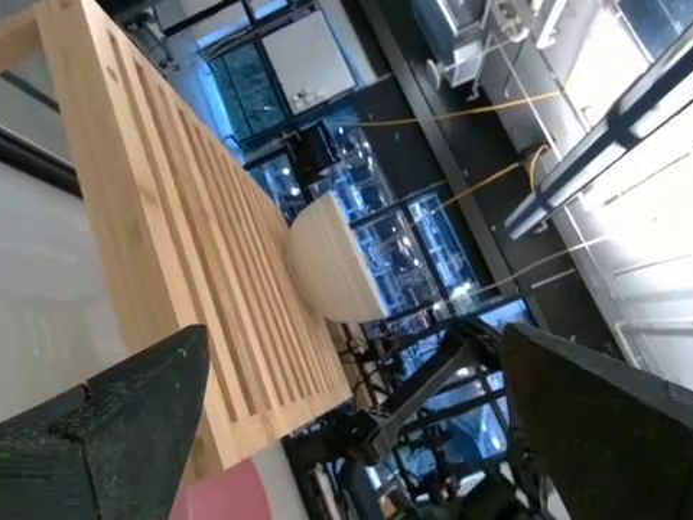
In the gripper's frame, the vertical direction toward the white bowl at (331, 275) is down.
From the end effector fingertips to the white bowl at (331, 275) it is 15.1 inches.
